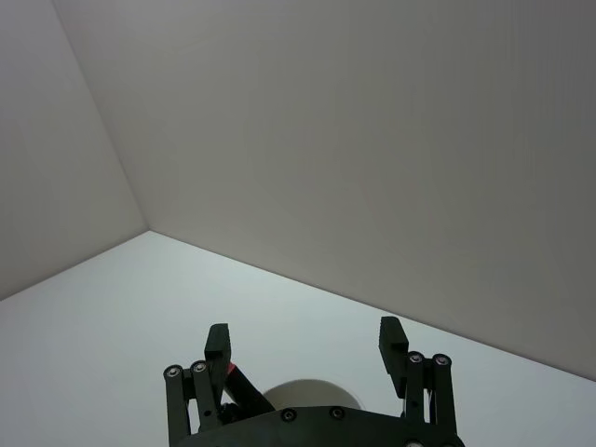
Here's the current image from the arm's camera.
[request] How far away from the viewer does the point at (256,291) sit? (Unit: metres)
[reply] 0.582 metres
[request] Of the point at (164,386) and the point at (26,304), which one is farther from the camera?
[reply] the point at (26,304)
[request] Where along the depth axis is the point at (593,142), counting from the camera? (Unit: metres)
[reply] 0.245 metres
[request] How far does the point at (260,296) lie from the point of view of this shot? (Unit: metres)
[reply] 0.565 metres
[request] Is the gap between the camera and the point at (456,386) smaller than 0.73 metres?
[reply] yes
